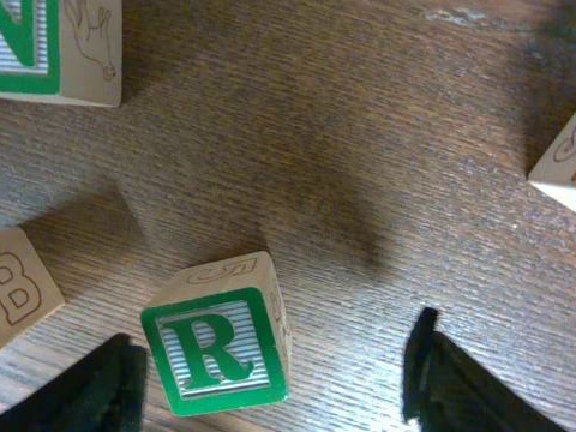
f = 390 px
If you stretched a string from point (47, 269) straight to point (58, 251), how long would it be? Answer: 0.8 centimetres
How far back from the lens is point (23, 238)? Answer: 11.6 centimetres
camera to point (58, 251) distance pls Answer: 11.9 centimetres
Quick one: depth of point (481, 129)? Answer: 11.0 centimetres
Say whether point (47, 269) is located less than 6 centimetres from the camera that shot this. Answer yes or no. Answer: no
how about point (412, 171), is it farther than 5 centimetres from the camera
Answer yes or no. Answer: yes
